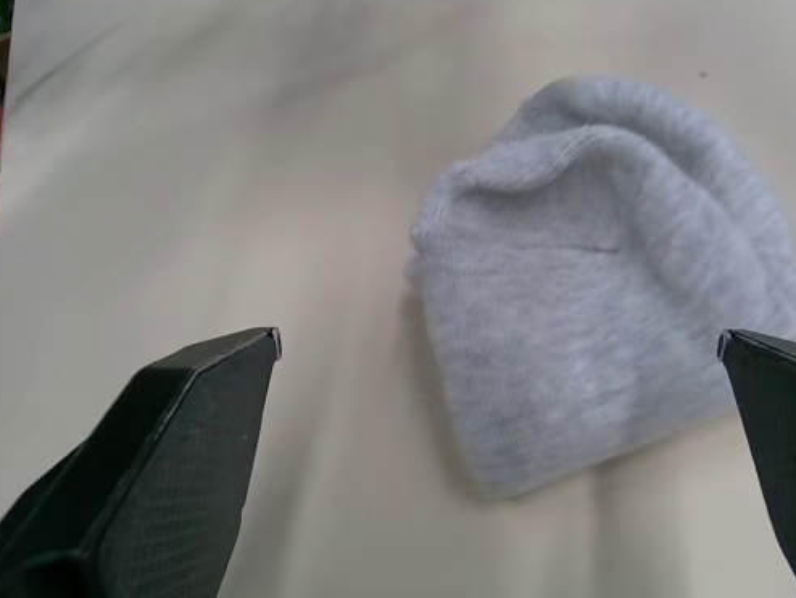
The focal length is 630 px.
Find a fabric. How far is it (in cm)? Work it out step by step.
Position in the image: (588, 255)
Endpoints: (429, 333), (769, 194)
Size in pixels = sqrt((769 - 429)^2 + (333 - 194)^2) = 367 px
Physical size ≈ 9.2 cm
Depth = focal length * physical size / size in pixels = 630 * 9.2 / 367 = 15.8 cm
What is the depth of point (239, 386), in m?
0.087
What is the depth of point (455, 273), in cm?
15.5
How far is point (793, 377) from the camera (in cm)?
8.3
